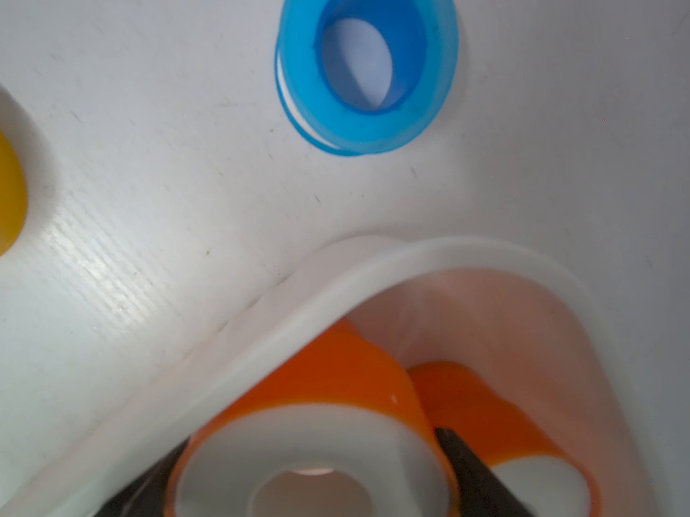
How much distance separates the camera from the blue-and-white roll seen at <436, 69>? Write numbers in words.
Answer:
Ten centimetres.
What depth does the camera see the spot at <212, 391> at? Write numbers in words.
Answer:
Six centimetres.
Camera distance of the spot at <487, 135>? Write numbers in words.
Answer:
Fourteen centimetres.
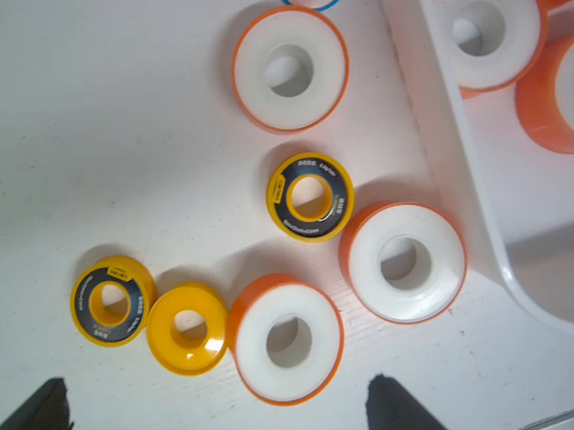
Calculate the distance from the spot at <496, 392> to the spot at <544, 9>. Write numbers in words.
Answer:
Twenty-three centimetres.
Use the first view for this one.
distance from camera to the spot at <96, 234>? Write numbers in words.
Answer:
Ten centimetres.
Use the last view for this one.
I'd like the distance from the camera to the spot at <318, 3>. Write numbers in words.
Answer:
Twenty-three centimetres.
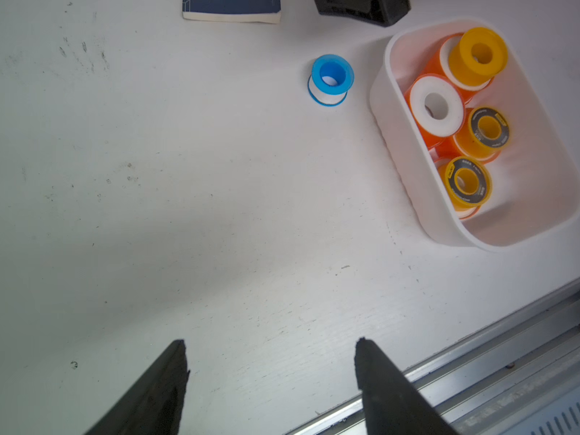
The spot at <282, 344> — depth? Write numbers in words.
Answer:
Twenty-six centimetres.
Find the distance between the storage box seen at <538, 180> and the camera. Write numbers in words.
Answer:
Thirty centimetres.
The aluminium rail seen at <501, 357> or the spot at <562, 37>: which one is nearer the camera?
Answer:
The aluminium rail seen at <501, 357>.
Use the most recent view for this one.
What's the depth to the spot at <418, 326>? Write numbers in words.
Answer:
Twenty-eight centimetres.
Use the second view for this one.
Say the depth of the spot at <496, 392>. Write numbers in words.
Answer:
Twenty-eight centimetres.
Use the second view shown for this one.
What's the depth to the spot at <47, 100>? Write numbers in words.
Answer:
Twenty-two centimetres.
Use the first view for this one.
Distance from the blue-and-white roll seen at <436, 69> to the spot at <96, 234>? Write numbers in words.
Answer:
Twelve centimetres.
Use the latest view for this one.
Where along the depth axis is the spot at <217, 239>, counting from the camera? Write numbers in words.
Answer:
Twenty-seven centimetres.
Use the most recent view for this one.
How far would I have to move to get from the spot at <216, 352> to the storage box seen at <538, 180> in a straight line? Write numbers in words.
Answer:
Forty-one centimetres.
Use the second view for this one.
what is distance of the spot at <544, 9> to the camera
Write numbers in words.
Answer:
Twenty-three centimetres.
